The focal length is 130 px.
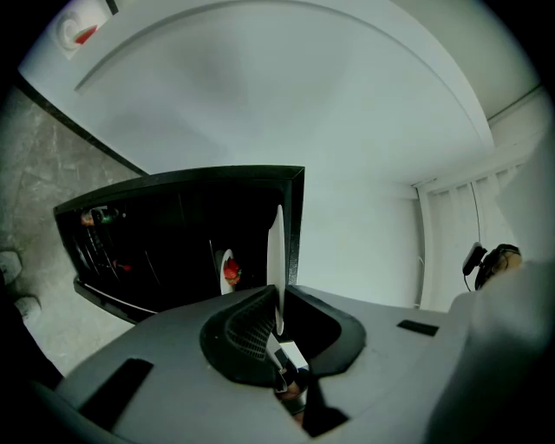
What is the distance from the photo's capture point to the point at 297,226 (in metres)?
0.226

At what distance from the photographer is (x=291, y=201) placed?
21.0cm

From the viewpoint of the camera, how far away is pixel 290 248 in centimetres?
23.8

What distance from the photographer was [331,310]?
2.51 inches

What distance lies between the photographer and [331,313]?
2.39 inches

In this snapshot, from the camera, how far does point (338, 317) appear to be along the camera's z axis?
56 millimetres
